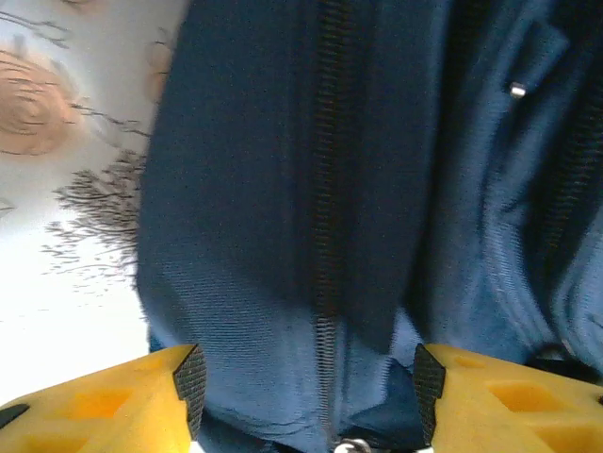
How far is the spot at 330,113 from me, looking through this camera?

Approximately 9.4 cm.

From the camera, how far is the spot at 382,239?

About 10.8 cm.

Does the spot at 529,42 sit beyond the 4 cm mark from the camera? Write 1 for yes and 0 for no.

1

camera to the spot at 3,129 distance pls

Looks like 9.9 cm.

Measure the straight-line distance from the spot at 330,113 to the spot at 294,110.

Around 0.9 cm, point to point.

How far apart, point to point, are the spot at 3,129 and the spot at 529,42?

It's about 14.3 cm.

